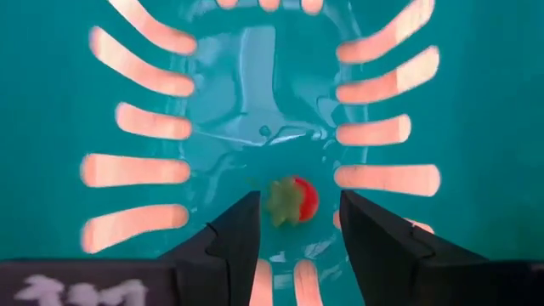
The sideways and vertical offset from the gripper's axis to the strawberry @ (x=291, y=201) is 0.1 cm right and 2.9 cm down.
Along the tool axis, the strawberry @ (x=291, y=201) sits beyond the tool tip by 4.8 cm.
